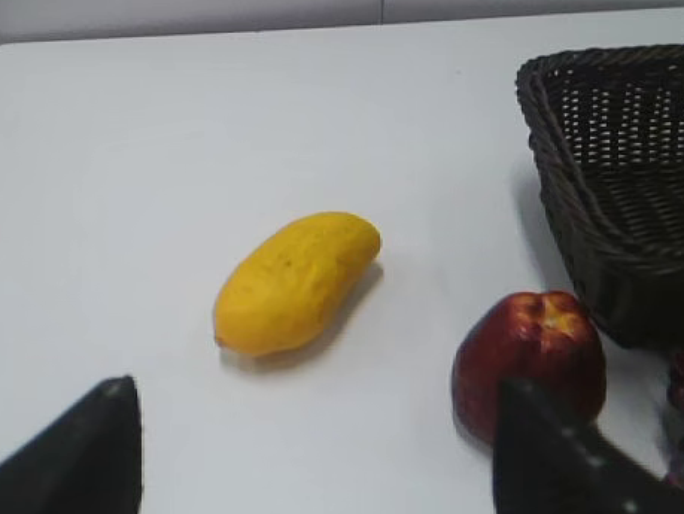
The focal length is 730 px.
(1) From the camera, how far is point (15, 394)?
(A) 0.214 metres
(B) 1.748 metres
(C) 0.868 metres
(D) 0.431 metres
Solution: (D)
(2) Check the photo: how much farther is point (69, 219) than point (626, 465)?
(A) 0.855 metres
(B) 0.115 metres
(C) 0.224 metres
(D) 0.438 metres
Solution: (D)
(3) How far away from the viewer does point (404, 283) sit?
(A) 1.331 metres
(B) 0.474 metres
(C) 2.230 metres
(D) 0.794 metres
Solution: (B)
